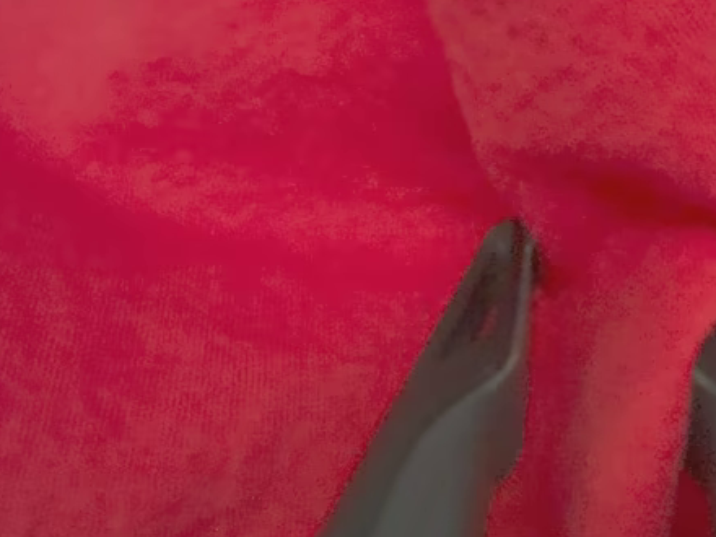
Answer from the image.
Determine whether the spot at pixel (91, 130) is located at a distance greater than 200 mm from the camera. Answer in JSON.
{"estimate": false}
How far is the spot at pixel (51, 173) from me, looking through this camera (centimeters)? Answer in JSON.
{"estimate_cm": 12.0}
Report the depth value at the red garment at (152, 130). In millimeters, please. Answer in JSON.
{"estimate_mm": 116}
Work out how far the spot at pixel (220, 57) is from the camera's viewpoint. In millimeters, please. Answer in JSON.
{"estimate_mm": 113}
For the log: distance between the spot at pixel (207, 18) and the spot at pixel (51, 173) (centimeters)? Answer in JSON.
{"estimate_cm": 3.0}
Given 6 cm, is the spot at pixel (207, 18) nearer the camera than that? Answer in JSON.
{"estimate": false}
